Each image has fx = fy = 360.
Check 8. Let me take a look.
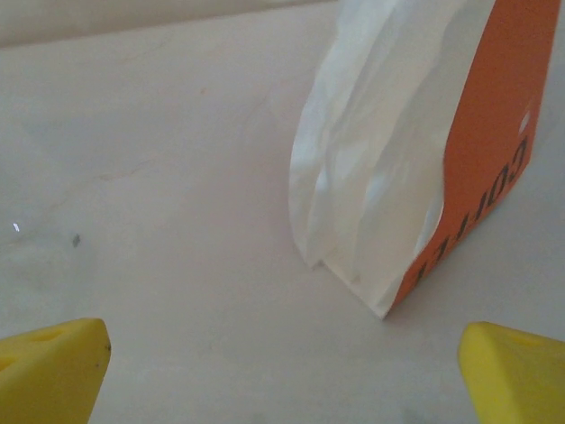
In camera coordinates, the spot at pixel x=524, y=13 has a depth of 11.8cm.
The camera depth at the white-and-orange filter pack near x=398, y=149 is 12.6cm.
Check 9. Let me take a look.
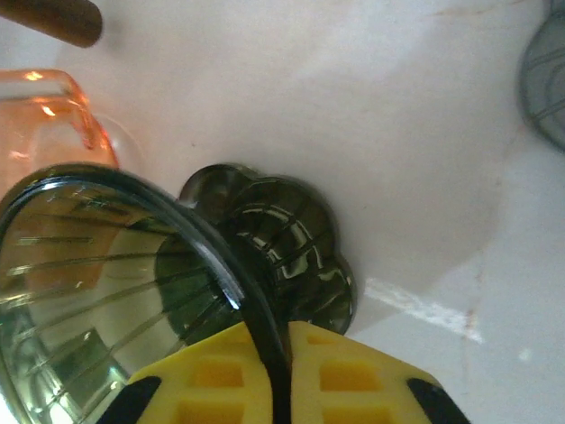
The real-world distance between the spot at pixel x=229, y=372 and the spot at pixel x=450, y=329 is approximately 10.1cm.
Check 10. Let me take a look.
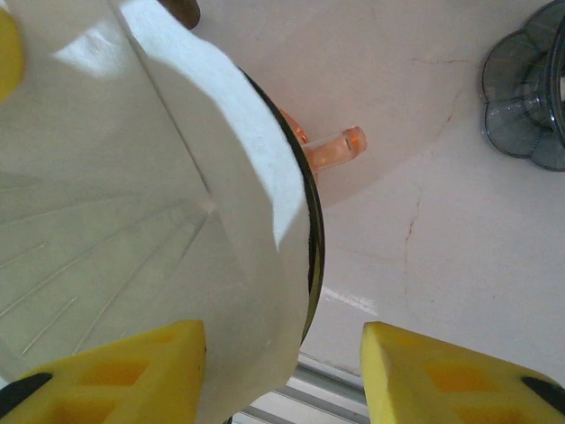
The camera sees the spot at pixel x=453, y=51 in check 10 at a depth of 21.8cm.
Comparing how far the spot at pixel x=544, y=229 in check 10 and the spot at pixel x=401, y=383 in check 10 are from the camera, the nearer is the spot at pixel x=401, y=383 in check 10.
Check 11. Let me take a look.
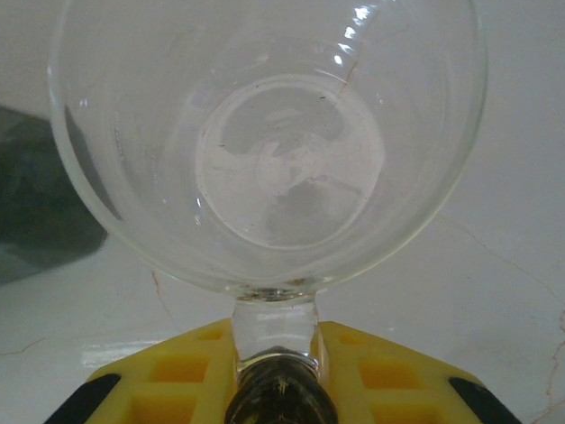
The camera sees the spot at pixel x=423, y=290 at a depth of 20.6cm.
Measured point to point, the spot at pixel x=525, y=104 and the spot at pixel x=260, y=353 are 21.2cm apart.
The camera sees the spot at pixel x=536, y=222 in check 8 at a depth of 18.6cm.
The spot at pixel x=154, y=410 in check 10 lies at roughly 6.0cm from the camera.
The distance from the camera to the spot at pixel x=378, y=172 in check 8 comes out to 13.3cm.
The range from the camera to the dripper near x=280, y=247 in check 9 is 13.4cm.
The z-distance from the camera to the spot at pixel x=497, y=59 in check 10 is 20.7cm.
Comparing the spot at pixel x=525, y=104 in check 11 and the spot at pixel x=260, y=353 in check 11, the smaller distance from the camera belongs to the spot at pixel x=260, y=353 in check 11.
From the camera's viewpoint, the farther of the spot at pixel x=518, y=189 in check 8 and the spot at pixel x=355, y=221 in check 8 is the spot at pixel x=518, y=189 in check 8.
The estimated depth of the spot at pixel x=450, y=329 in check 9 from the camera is 13.6cm.
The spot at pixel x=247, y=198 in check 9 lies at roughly 14.4cm from the camera.
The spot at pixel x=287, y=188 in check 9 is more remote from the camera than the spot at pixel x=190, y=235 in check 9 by 7.2cm.
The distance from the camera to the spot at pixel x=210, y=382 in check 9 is 6.9cm.
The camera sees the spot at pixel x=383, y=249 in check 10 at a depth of 24.7cm.
